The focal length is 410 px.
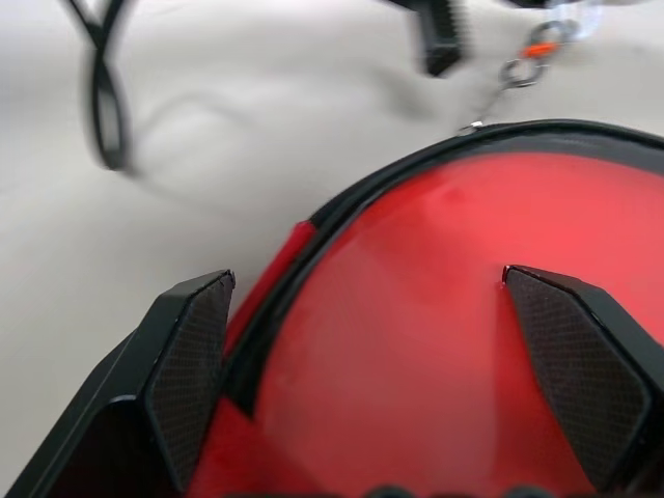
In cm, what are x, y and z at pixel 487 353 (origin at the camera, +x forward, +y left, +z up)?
(9.4, -3.7, -2.4)

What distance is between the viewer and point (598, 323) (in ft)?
0.222

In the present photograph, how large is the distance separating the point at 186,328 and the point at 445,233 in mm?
70

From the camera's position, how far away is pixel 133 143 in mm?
150

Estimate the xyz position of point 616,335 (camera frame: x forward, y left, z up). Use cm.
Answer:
(6.5, -4.6, -1.4)

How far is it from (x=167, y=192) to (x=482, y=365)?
11.0 centimetres

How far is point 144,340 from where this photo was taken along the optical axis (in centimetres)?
6.5

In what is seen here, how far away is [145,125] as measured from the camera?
0.508 ft

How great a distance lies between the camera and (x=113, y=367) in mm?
61

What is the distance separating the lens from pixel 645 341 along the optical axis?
64 millimetres

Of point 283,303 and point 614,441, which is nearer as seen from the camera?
point 614,441

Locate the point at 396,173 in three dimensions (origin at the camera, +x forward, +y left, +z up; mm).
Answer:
(112, -19, 21)

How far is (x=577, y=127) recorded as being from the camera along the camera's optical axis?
125 millimetres

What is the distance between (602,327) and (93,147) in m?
0.161

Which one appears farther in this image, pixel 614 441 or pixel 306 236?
pixel 306 236

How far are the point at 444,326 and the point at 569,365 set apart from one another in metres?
0.028

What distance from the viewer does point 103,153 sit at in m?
0.146

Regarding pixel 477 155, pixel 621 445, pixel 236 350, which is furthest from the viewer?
pixel 477 155

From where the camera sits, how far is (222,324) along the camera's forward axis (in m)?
0.090

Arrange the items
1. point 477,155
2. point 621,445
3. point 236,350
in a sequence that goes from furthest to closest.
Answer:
1. point 477,155
2. point 236,350
3. point 621,445

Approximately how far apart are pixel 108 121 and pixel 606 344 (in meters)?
0.166

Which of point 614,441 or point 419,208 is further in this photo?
point 419,208
